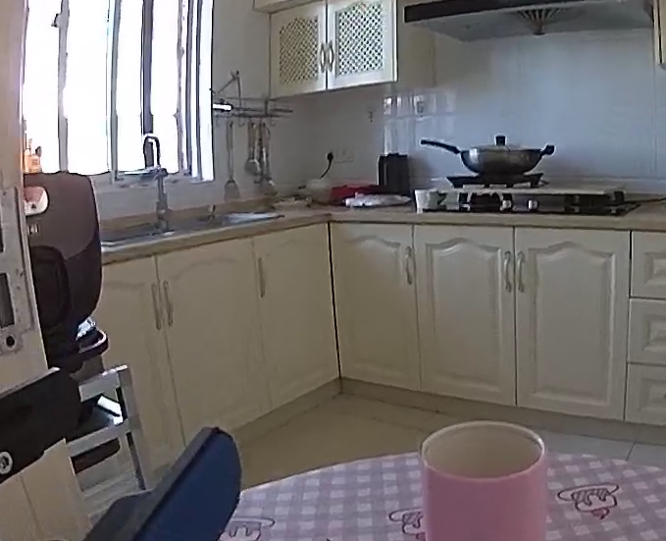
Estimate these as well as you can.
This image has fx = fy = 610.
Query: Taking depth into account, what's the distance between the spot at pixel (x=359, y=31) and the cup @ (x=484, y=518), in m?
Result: 2.50
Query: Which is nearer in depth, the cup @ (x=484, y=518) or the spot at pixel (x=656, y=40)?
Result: cup @ (x=484, y=518)
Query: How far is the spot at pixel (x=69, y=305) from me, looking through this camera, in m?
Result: 0.93
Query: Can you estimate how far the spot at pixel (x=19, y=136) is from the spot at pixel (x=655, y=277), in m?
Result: 1.77
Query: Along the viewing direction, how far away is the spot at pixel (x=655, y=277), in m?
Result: 1.68
